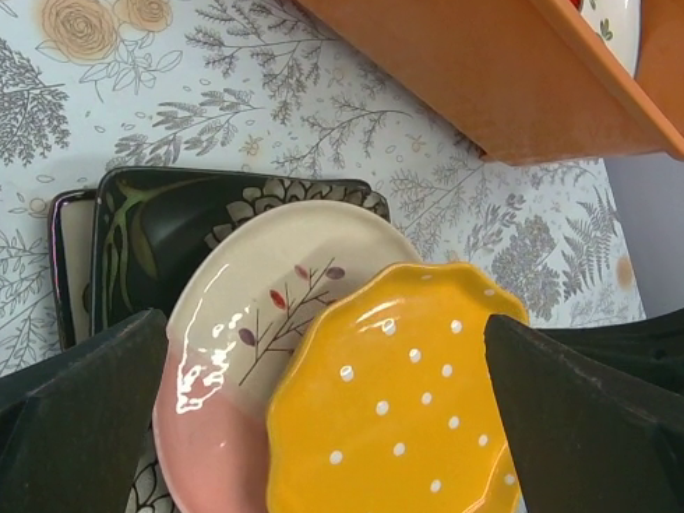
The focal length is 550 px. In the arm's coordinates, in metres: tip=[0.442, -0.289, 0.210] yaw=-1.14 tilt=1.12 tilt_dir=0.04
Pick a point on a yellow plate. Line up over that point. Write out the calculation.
Yellow plate: pixel (391, 470)
Where the gripper would land: (113, 320)
Error right in the image ≈ 0.142 m
Error up in the image ≈ -0.087 m
Image right, in the arm's axes = (cos(yaw), sin(yaw)) = (cos(-1.14), sin(-1.14)) = (0.418, -0.909)
Image up, in the arm's axes = (-sin(yaw), cos(yaw)) = (0.909, 0.418)
Move = error right × image right + error up × image up = 0.142 × (0.418, -0.909) + (-0.087) × (0.909, 0.418) = (-0.020, -0.165) m
New position = tip + move = (0.442, -0.289) + (-0.020, -0.165) = (0.422, -0.454) m
Distance to move = √((-0.020)² + (-0.165)²) = 0.166 m
Lined up before the move (within 0.02 m)? 0.166 ≥ 0.02, so no
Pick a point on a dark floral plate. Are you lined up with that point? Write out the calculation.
Dark floral plate: pixel (162, 218)
Where the gripper would land: (113, 320)
Error right in the image ≈ 0.014 m
Error up in the image ≈ 0.053 m
Image right, in the arm's axes = (cos(yaw), sin(yaw)) = (cos(-1.14), sin(-1.14)) = (0.418, -0.909)
Image up, in the arm's axes = (-sin(yaw), cos(yaw)) = (0.909, 0.418)
Move = error right × image right + error up × image up = 0.014 × (0.418, -0.909) + 0.053 × (0.909, 0.418) = (0.054, 0.009) m
New position = tip + move = (0.442, -0.289) + (0.054, 0.009) = (0.496, -0.280) m
Distance to move = √(0.054² + 0.009²) = 0.055 m
Lined up (within 0.02 m)? 0.055 ≥ 0.02, so no
